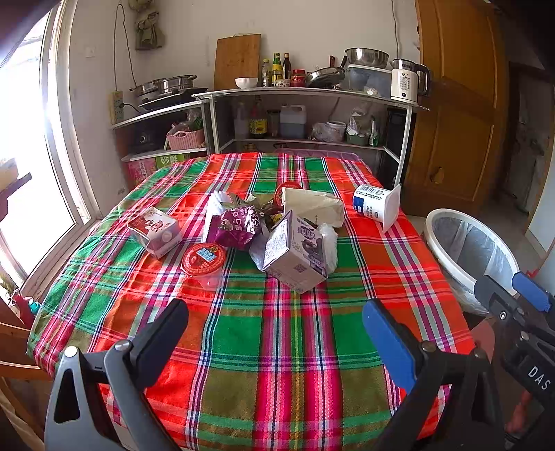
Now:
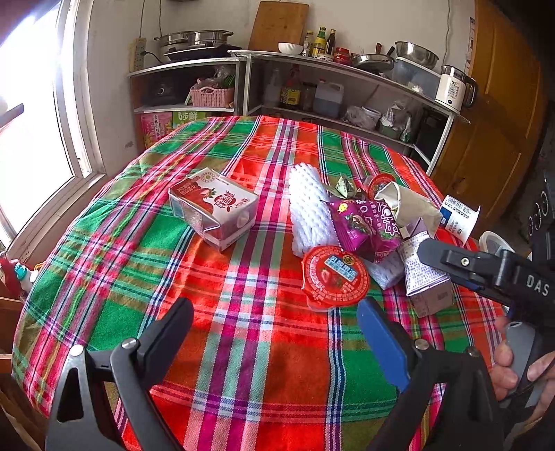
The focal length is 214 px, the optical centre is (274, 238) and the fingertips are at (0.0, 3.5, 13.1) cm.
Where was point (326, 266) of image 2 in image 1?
[196, 254]
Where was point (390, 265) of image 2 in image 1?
[261, 251]
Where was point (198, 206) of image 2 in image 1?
[141, 231]
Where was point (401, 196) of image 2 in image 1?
[287, 197]
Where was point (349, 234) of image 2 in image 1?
[217, 233]
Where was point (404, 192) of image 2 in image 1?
[293, 193]
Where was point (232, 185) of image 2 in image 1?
[163, 216]
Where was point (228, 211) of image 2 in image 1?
[156, 232]
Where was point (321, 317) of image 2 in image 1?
[210, 294]
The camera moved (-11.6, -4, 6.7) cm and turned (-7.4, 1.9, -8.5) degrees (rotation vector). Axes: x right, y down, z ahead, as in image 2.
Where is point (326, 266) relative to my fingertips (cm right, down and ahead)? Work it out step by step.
Same point in image 1: (196, 254)
Lens distortion: small
With the camera's turn undone = (196, 254) rotated by (7.4, -1.9, 8.5) degrees = (188, 214)
Parallax in x = 188 − 326 = -138 px
Pixels from centre = 188 − 274 = -86 px
Depth = (focal length × move right − pixels from centre × move ahead) ÷ parallax = (214 × (-11.6) − (-86) × 6.7) ÷ (-138) = (-2482.4 − (-576.2)) ÷ (-138) = -1906.2 ÷ (-138) = 13.8 cm
Right of the camera = (x − centre x) × depth ÷ focal length = (326 − 274) × 13.8 ÷ 214 = 3.4 cm
Down from the camera = (y − centre y) × depth ÷ focal length = (266 − 238) × 13.8 ÷ 214 = 1.8 cm
Offset = (right, down, depth) − fingertips = (3.4, 1.8, 13.8) − (0.0, 3.5, 13.1) = (3.4, -1.7, 0.7) cm
Between the fingers? maybe
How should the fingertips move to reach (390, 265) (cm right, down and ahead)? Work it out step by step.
Same point in image 1: (261, 251)
Lens distortion: too large to triangulate
Depth by eye ≈ 15.9 cm
Right of the camera ≈ 9.7 cm
Down from the camera ≈ 2.2 cm
Offset = (right, down, depth) − fingertips = (9.7, 2.2, 15.9) − (0.0, 3.5, 13.1) = (9.7, -1.3, 2.8) cm
Between the fingers? no
